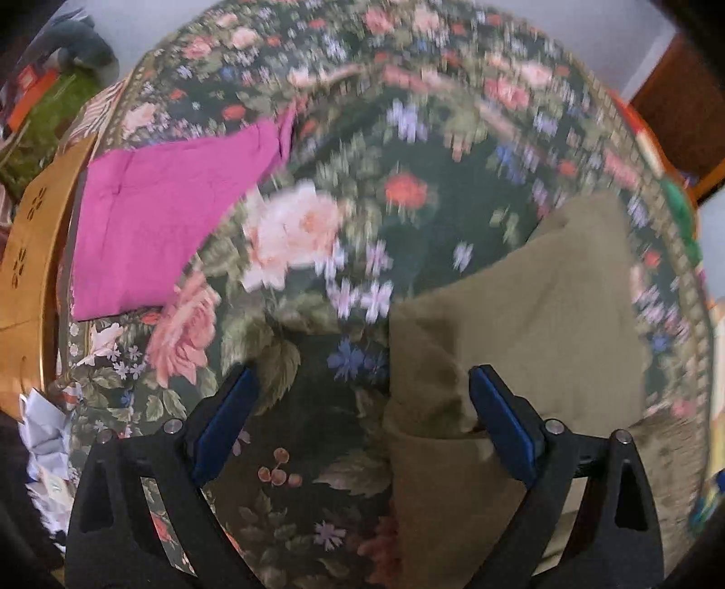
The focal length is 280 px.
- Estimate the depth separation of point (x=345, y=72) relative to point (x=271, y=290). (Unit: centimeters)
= 14.0
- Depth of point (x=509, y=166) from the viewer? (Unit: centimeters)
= 13.1
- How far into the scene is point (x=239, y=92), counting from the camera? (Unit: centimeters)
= 24.6
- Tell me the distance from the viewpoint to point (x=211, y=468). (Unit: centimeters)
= 6.1
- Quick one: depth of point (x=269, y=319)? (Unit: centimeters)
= 11.4
